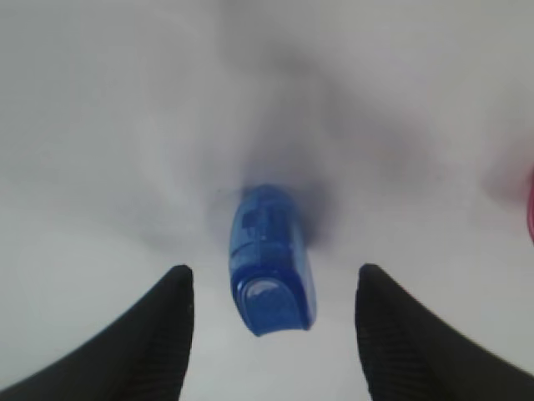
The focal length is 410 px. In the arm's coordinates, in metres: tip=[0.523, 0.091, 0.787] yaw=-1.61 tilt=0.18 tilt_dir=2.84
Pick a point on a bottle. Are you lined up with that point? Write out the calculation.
Bottle: at (271, 281)
Going straight down, the gripper lands at: (275, 295)
Gap right in the picture: about -0.001 m
Gap up in the picture: about 0.019 m
Picture right, in the arm's axes = (cos(yaw), sin(yaw)) = (cos(-1.61), sin(-1.61)) = (-0.039, -0.999)
Picture up, in the arm's axes = (-sin(yaw), cos(yaw)) = (0.999, -0.039)
Move = gap right * picture right + gap up * picture up = -0.001 * (-0.039, -0.999) + 0.019 * (0.999, -0.039) = (0.019, 0.000) m
Target = tip + move = (0.523, 0.091) + (0.019, 0.000) = (0.542, 0.091) m
Distance to move = sqrt(0.019^2 + 0.000^2) = 0.019 m
Lined up (within 0.02 m)? 0.019 < 0.02, so yes
